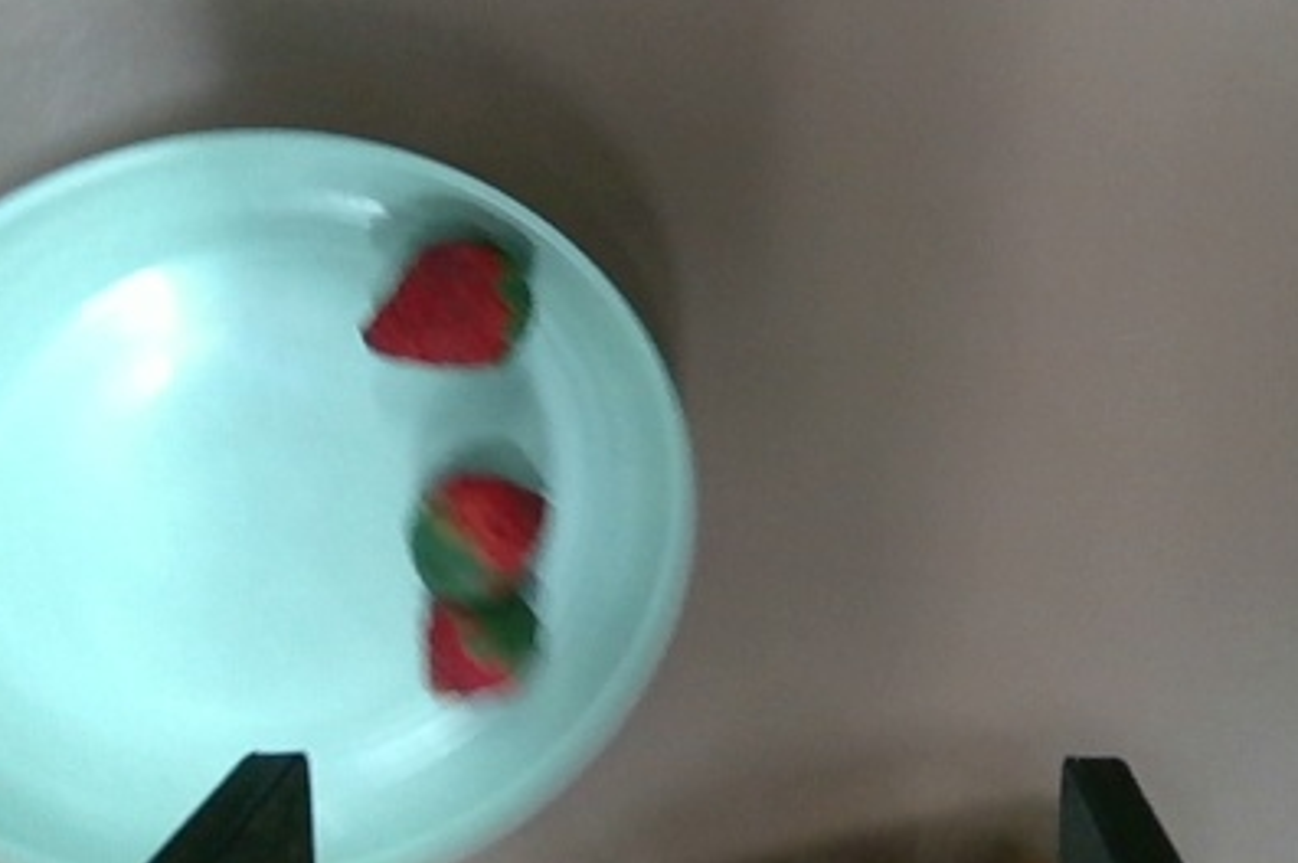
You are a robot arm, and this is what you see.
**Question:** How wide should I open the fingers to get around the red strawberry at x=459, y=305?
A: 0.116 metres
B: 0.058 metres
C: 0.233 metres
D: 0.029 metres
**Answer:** D

